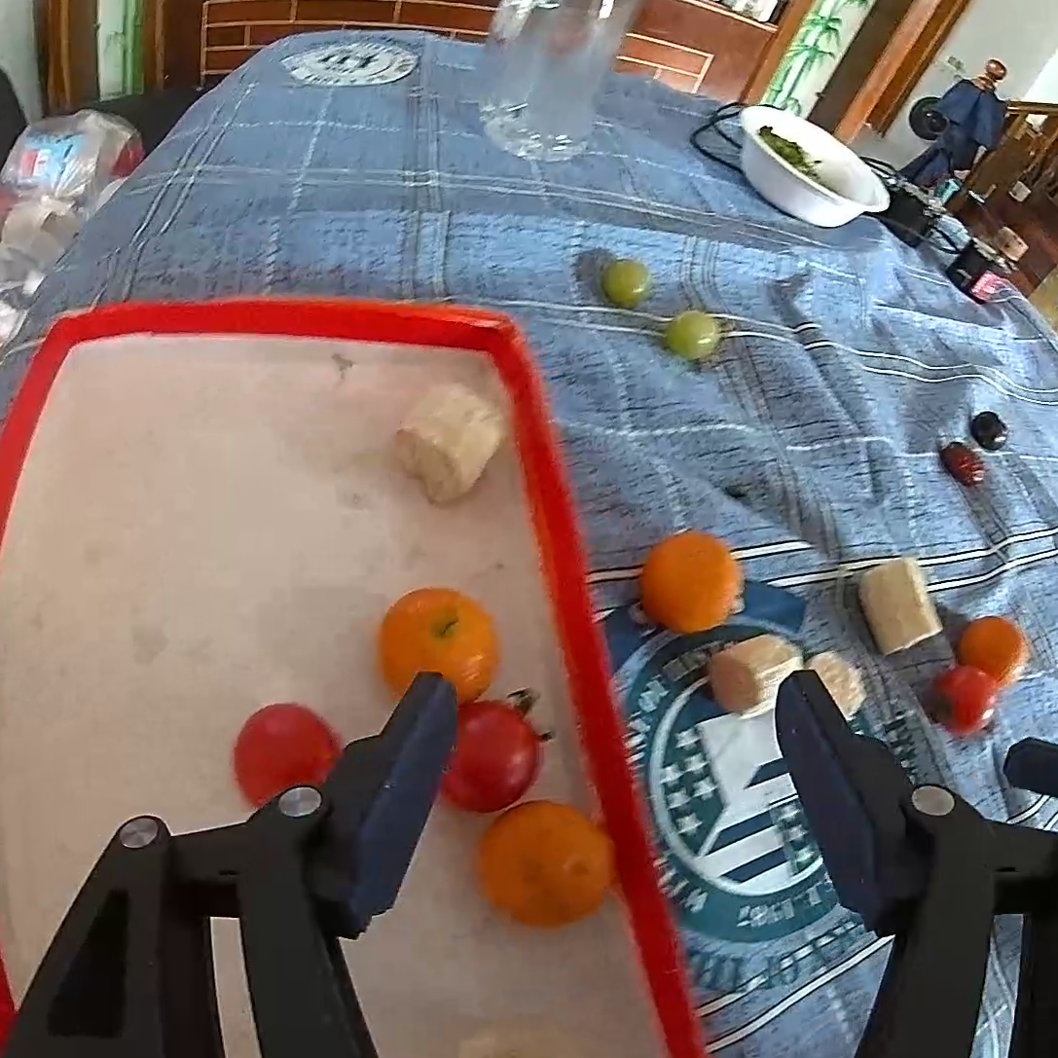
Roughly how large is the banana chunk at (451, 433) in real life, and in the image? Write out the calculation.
Real size ≈ 3.6 cm
Endpoints: (420, 481), (477, 394)
Size in the image = sqrt((477 - 420)^2 + (481 - 394)^2) = 104 px
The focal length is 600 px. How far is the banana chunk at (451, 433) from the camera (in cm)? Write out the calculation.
Distance from the camera = focal length * real size / size in the image = 600 * 3.6 / 104 = 20.8 cm
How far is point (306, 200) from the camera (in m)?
0.27
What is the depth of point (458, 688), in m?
0.15
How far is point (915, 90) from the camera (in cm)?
365.7
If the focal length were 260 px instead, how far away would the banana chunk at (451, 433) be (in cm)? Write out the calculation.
Distance from the camera = focal length * real size / size in the image = 260 * 3.6 / 104 = 9.0 cm
